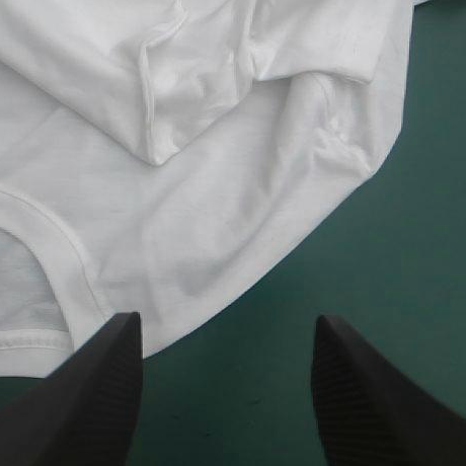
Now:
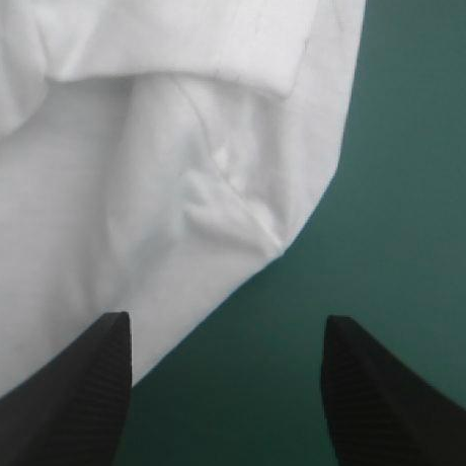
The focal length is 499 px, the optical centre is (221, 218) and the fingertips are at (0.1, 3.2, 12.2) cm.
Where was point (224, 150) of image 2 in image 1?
[336, 119]
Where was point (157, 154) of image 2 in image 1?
[303, 116]
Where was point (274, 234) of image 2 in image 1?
[366, 163]
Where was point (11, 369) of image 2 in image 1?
[224, 232]
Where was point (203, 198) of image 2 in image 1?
[325, 144]
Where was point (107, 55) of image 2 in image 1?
[282, 66]
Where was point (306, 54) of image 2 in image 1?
[379, 64]
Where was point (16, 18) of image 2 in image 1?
[242, 51]
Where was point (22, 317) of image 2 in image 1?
[229, 208]
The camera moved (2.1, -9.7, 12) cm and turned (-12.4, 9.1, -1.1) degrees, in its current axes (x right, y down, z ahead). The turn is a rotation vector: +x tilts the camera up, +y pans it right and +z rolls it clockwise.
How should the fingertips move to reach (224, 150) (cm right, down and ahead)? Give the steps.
Same point in image 1: (336, 119)
Lens distortion: small
Without the rotation = (336, 119) rotated by (12.4, -9.1, 1.1) degrees = (263, 5)
Disparity in y = 5 - 150 = -145 px
Pixels from centre = 5 - 218 = -213 px
Depth = (focal length * move down - pixels from centre * move ahead) / disparity = (499 * (-9.7) - (-213) * 12) / (-145) = (-4840.3 - (-2556)) / (-145) = -2284.3 / (-145) = 15.8 cm
Right of the camera = (x - centre x) * depth / focal length = (224 - 221) * 15.8 / 499 = 0.1 cm
Down from the camera = (y - centre y) * depth / focal length = (150 - 218) * 15.8 / 499 = -2.2 cm
Offset = (right, down, depth) - fingertips = (0.1, -2.2, 15.8) - (0.1, 3.2, 12.2) = (0.0, -5.4, 3.6) cm
Between the fingers? no
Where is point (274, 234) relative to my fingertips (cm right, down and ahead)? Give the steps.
Same point in image 1: (366, 163)
Lens distortion: small
Without the rotation = (366, 163) rotated by (12.4, -9.1, 1.1) degrees = (290, 55)
Disparity in y = 55 - 234 = -179 px
Pixels from centre = 55 - 218 = -163 px
Depth = (focal length * move down - pixels from centre * move ahead) / disparity = (499 * (-9.7) - (-163) * 12) / (-179) = (-4840.3 - (-1956)) / (-179) = -2884.3 / (-179) = 16.1 cm
Right of the camera = (x - centre x) * depth / focal length = (274 - 221) * 16.1 / 499 = 1.7 cm
Down from the camera = (y - centre y) * depth / focal length = (234 - 218) * 16.1 / 499 = 0.5 cm
Offset = (right, down, depth) - fingertips = (1.7, 0.5, 16.1) - (0.1, 3.2, 12.2) = (1.6, -2.7, 3.9) cm
Between the fingers? no
